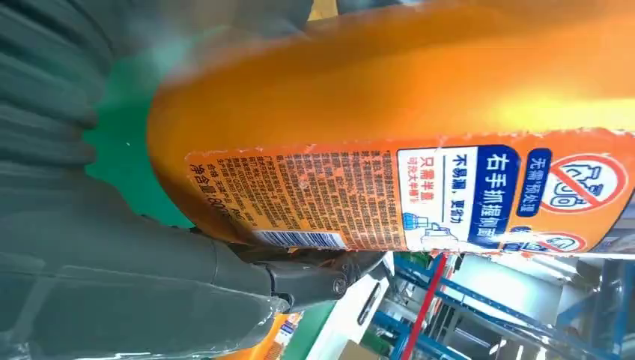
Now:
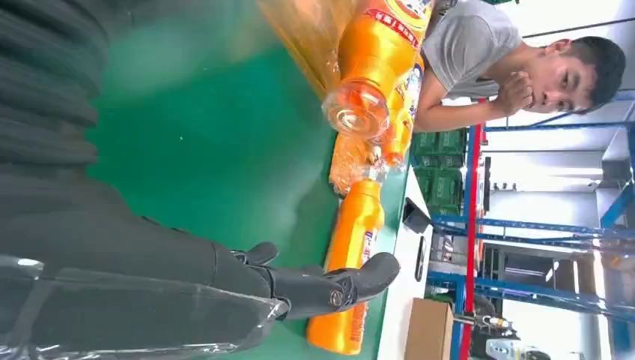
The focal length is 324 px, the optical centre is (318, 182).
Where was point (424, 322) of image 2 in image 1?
out of view
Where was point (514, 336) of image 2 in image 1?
out of view
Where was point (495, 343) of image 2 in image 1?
out of view
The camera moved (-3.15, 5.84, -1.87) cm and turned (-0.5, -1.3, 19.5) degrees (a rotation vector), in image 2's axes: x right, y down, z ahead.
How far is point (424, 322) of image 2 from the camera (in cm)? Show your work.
Match in image 1: out of view, so can't triangulate
Estimated depth: about 108.5 cm
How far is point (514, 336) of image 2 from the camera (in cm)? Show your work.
Match in image 1: out of view, so can't triangulate
Estimated depth: about 330.1 cm
